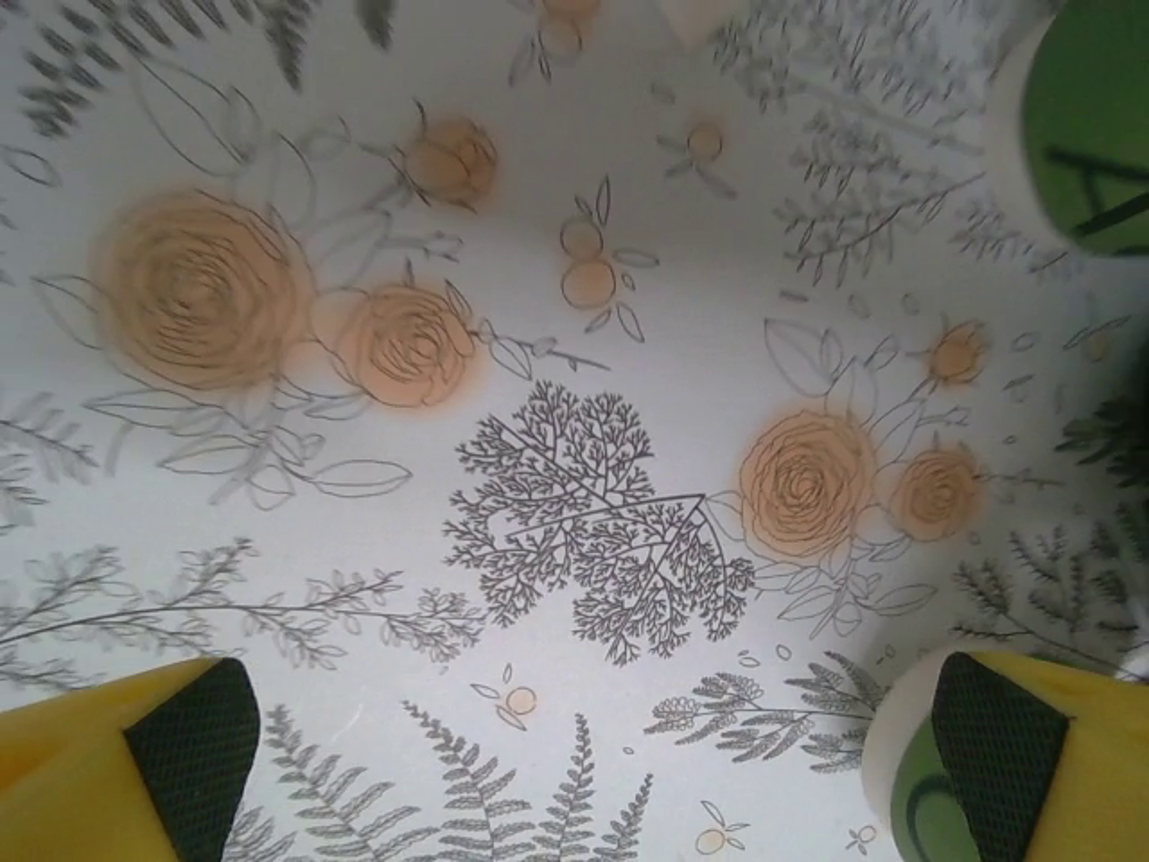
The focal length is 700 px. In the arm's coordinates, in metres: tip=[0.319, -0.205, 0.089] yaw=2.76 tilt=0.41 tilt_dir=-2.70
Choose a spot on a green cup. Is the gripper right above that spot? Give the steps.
Green cup: pixel (1067, 112)
Where the gripper would land: (501, 534)
Gap right in the image ≈ 0.126 m
Gap up in the image ≈ 0.092 m
Image right, in the arm's axes = (cos(yaw), sin(yaw)) = (cos(2.76), sin(2.76)) = (-0.928, 0.372)
Image up, in the arm's axes = (-sin(yaw), cos(yaw)) = (-0.372, -0.928)
Move = gap right × image right + gap up × image up = 0.126 × (-0.928, 0.372) + 0.092 × (-0.372, -0.928) = (-0.151, -0.039) m
Target = tip + move = (0.319, -0.205) + (-0.151, -0.039) = (0.168, -0.244) m
Distance to move = √((-0.151)² + (-0.039)²) = 0.156 m
Lined up (within 0.02 m)? 0.156 ≥ 0.02, so no
